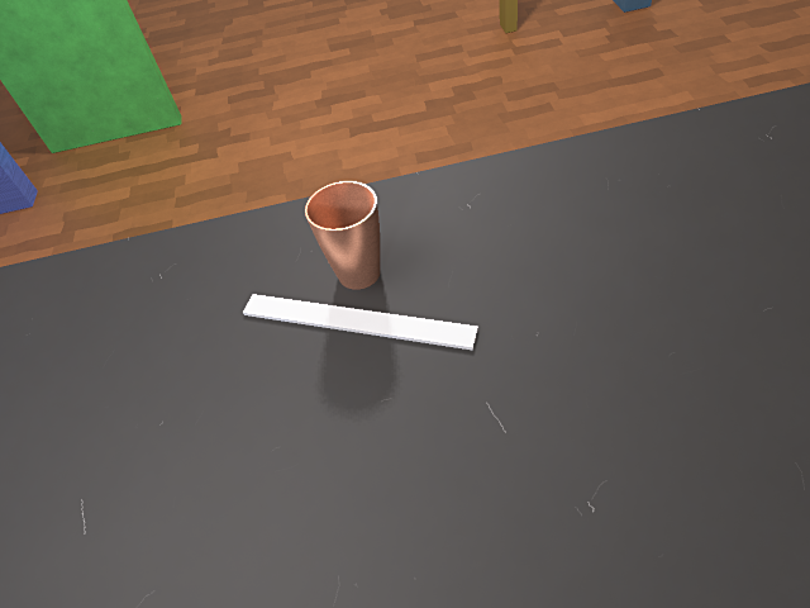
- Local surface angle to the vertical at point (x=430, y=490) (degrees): 90
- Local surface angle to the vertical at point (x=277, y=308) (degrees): 90
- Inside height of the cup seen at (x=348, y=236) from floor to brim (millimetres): 70
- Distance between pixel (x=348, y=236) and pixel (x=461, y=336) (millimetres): 109
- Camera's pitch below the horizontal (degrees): 50
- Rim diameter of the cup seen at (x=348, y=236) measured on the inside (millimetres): 50
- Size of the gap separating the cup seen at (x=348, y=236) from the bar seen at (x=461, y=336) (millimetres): 21
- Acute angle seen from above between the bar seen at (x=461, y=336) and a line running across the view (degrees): 16
